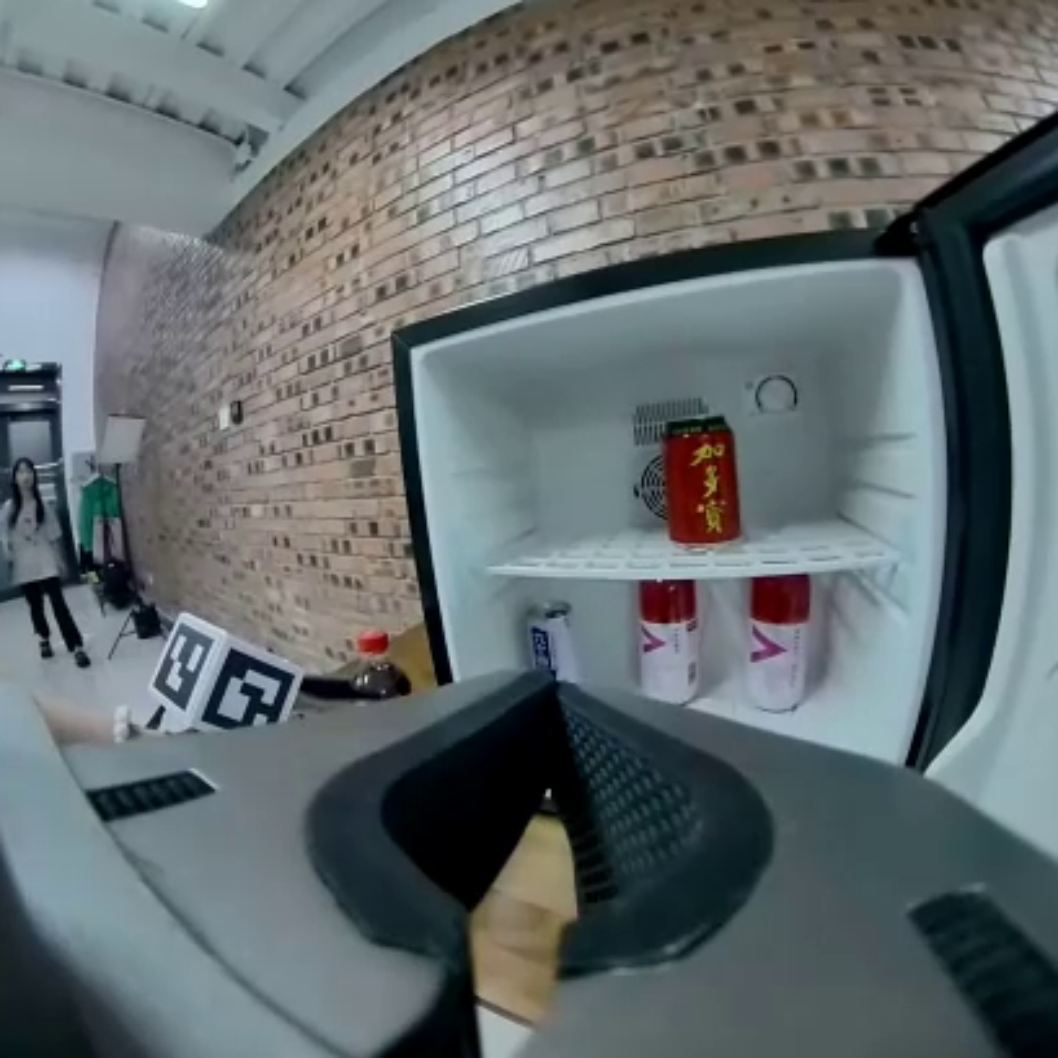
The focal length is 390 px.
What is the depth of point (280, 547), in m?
1.296
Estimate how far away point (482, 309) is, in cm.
28.3
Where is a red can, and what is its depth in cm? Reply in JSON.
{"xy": [702, 479], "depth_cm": 31.5}
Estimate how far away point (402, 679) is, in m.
0.343
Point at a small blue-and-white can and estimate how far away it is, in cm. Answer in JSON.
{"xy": [554, 645], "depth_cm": 38.9}
